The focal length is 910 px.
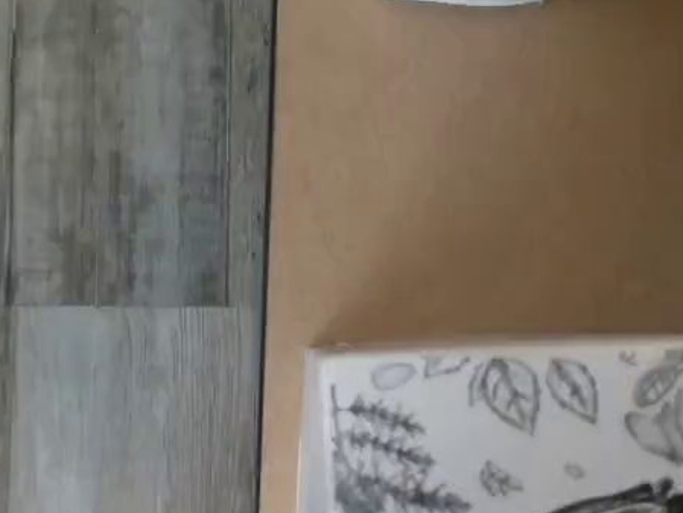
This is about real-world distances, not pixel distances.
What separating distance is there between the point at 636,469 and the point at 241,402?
265 millimetres

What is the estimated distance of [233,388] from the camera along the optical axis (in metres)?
0.365

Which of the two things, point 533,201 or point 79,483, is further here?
point 79,483

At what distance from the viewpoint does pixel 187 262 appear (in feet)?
1.208

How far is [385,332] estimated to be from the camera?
297 mm

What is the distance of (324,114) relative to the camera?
303mm

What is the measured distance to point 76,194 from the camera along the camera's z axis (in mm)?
367

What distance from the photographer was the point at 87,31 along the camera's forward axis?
37.4cm

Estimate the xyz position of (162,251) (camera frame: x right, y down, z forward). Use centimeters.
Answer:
(-7.2, -0.2, 36.8)

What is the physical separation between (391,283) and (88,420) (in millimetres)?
141

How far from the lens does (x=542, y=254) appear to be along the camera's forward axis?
11.91 inches

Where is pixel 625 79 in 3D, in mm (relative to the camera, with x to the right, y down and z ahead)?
(96, -59, 310)

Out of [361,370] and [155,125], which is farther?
[155,125]

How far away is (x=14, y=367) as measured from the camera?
0.359 m

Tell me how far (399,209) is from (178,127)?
118mm

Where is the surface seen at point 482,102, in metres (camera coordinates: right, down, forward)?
(0.047, -0.051, 0.306)

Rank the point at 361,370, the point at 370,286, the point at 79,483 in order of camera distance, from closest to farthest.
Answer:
the point at 361,370 < the point at 370,286 < the point at 79,483

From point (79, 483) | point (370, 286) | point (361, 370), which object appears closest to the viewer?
point (361, 370)

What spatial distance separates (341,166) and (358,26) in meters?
0.048

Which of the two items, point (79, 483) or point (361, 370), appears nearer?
point (361, 370)

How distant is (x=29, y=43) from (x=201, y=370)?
0.150 metres

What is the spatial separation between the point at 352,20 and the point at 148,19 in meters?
0.111

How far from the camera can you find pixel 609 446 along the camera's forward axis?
113 mm
